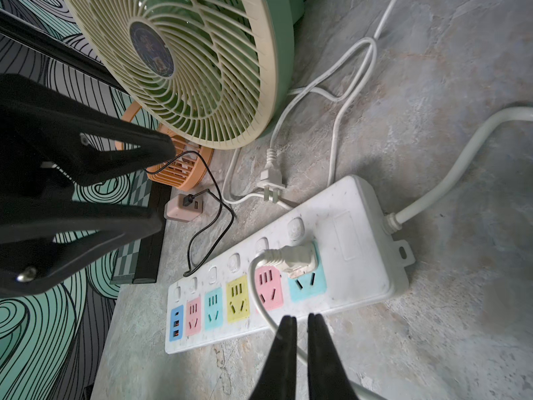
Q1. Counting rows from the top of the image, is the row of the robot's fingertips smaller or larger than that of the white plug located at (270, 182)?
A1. larger

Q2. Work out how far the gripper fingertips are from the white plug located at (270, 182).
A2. 17.1 centimetres

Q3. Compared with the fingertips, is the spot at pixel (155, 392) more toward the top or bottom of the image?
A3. bottom

